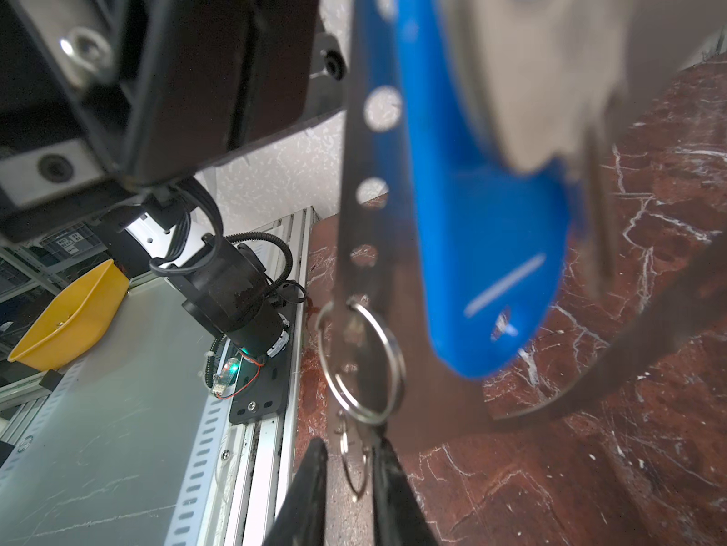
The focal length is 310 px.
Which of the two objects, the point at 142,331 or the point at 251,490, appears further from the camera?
the point at 142,331

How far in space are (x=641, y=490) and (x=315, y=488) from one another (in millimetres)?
244

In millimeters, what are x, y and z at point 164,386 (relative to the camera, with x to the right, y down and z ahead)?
(-287, 153, 425)

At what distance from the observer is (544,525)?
20.8cm

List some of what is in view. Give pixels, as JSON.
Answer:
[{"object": "large split ring", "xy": [396, 364]}, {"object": "yellow bowl", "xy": [72, 316]}, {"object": "blue key", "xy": [486, 246]}, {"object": "smaller ring", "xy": [343, 446]}]

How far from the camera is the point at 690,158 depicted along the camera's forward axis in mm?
374

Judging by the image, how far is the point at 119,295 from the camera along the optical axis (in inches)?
25.65

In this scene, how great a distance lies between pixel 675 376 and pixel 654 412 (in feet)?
0.109

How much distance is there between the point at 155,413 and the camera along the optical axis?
0.397 metres

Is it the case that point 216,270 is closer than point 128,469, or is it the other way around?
point 216,270

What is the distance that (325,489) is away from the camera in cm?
8.0

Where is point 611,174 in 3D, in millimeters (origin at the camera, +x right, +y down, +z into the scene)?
(303, -113, 398)

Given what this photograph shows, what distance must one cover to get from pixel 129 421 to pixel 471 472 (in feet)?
1.439

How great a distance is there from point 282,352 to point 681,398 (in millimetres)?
360

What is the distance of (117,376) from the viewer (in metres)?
0.483

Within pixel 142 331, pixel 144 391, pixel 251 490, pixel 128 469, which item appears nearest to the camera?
pixel 251 490

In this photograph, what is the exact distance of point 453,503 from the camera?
0.757 ft

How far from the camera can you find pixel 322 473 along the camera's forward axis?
3.02 inches
